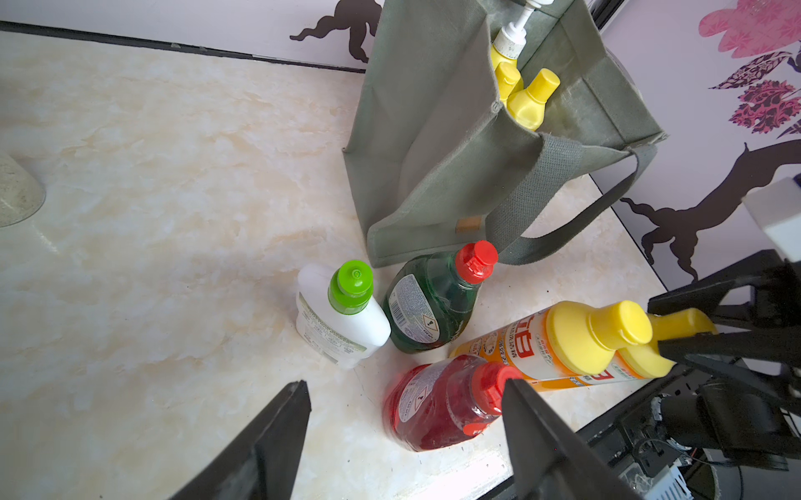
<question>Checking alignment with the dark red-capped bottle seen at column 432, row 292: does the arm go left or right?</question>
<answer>Pretty sure it's right.</answer>
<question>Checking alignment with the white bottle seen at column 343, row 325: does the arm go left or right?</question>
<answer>Pretty sure it's left.</answer>
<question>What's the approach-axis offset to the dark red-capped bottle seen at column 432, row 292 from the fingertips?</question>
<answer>Approx. 14.1 cm.</answer>
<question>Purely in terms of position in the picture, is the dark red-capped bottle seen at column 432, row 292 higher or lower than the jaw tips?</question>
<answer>The dark red-capped bottle seen at column 432, row 292 is higher in the picture.</answer>
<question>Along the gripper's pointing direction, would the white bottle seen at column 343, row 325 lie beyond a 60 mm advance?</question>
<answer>Yes.</answer>
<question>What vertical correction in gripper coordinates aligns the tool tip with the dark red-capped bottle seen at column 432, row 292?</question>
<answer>You'd move 6.4 cm down.</answer>
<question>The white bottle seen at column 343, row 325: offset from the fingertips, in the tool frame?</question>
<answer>Shift 4.4 cm left, 5.8 cm down and 9.5 cm forward.</answer>
